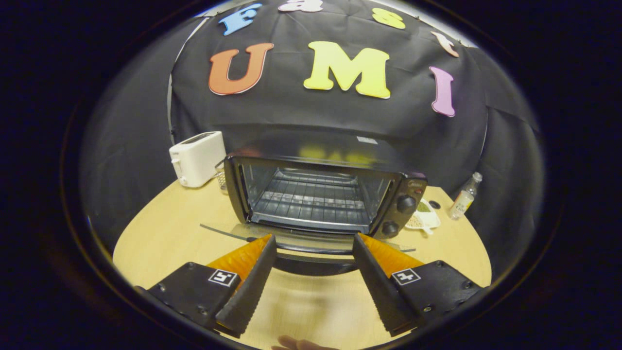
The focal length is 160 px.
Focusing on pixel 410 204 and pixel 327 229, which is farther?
pixel 327 229

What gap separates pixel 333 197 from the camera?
397mm

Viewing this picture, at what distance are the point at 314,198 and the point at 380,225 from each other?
184 millimetres

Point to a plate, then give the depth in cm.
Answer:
[425, 216], 36.7 cm

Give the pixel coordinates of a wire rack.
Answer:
(311, 199)

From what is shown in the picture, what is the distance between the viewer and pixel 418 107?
0.508 metres

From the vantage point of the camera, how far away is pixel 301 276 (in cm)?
22.6

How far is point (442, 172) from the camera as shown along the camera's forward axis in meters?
0.649

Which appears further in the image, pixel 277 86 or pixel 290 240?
pixel 277 86

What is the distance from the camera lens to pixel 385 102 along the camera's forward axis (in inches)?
20.68

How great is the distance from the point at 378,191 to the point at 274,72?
2.068 feet

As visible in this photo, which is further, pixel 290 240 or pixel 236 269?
pixel 290 240

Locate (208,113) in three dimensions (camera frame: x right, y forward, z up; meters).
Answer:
(-0.509, 0.547, 0.353)

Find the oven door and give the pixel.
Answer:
(311,243)

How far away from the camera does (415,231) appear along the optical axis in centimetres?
33.9

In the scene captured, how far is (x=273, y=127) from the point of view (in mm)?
598

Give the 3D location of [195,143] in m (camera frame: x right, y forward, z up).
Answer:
(-0.386, 0.378, 0.128)

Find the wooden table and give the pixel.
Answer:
(160, 238)

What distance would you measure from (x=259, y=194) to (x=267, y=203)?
0.104 feet

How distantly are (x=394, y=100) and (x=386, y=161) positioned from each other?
47.7cm

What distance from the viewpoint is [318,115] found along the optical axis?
1.881 ft
